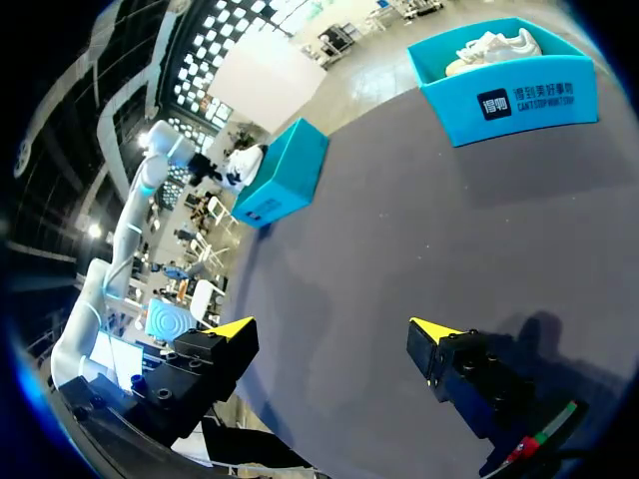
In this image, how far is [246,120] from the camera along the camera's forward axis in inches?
218.01

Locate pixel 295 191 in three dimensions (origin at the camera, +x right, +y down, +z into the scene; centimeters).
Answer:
(-10.9, -15.2, 57.1)

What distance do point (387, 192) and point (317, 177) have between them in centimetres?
30.5

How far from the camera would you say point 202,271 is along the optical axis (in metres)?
3.33

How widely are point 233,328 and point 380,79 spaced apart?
3.74 m

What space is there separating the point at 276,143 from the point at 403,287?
0.73 meters

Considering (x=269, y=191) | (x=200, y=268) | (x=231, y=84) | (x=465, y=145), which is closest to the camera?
(x=465, y=145)

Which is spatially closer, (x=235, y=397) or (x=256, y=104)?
(x=235, y=397)

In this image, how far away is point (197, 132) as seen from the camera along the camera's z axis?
5437 mm

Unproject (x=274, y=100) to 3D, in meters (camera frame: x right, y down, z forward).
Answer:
(-1.672, -4.073, 4.714)

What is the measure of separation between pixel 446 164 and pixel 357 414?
45.8 cm

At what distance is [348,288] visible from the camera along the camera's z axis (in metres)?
0.38

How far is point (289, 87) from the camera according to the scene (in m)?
4.44

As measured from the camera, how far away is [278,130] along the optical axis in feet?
17.70

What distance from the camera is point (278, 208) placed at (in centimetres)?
66.1

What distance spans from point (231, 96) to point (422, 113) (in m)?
6.46

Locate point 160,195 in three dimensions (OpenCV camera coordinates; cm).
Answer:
(-630.9, -182.4, 556.1)

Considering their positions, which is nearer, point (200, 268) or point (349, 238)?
point (349, 238)

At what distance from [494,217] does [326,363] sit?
14.63 inches

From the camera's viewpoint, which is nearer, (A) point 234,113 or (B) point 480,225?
(B) point 480,225

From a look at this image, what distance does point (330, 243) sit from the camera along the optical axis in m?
0.47

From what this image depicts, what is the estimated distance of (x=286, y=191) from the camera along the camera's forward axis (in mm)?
561

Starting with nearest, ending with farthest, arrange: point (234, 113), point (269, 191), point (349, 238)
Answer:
1. point (349, 238)
2. point (269, 191)
3. point (234, 113)
